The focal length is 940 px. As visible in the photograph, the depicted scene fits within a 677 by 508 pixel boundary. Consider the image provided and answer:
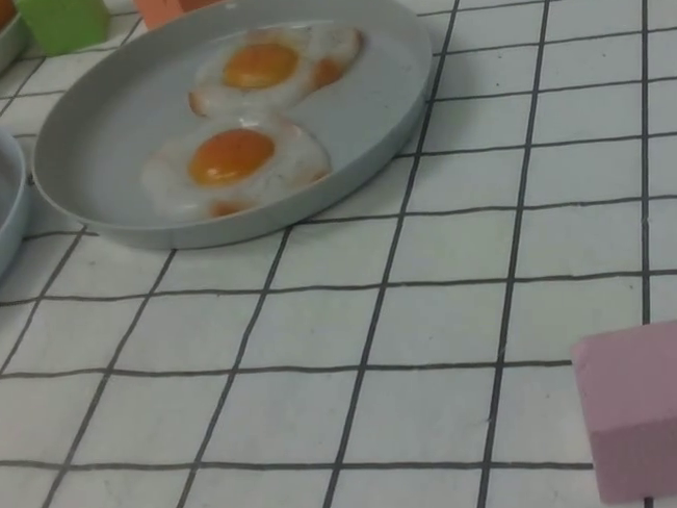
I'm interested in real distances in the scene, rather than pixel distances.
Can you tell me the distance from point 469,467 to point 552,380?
40 mm

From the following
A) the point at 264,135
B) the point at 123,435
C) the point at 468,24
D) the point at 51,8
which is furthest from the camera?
the point at 51,8

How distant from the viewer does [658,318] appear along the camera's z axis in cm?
29.9

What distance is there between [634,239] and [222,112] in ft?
0.710

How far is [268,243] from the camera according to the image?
388 mm

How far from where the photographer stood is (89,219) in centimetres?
41.9

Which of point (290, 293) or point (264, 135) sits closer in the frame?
point (290, 293)

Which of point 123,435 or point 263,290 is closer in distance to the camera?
point 123,435

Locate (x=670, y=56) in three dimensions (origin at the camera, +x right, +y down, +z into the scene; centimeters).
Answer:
(14.5, -8.7, 40.4)

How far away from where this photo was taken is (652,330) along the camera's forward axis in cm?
25.2

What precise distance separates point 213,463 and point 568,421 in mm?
115

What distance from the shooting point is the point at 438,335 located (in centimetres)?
32.3

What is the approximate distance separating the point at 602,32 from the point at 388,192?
0.443 feet

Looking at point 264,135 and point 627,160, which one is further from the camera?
point 264,135

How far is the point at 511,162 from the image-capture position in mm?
382

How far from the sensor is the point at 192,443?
32.0 centimetres

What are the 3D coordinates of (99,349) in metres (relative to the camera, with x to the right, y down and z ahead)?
(-0.089, 0.036, 0.368)

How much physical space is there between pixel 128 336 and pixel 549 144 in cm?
18.3

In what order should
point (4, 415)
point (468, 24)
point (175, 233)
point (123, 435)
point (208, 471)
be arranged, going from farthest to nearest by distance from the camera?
1. point (468, 24)
2. point (175, 233)
3. point (4, 415)
4. point (123, 435)
5. point (208, 471)

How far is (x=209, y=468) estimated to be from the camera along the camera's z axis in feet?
1.017

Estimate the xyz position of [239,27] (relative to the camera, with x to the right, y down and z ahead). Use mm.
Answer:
(-50, -118, 513)

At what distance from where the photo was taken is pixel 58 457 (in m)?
0.333

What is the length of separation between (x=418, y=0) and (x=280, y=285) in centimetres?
21.1
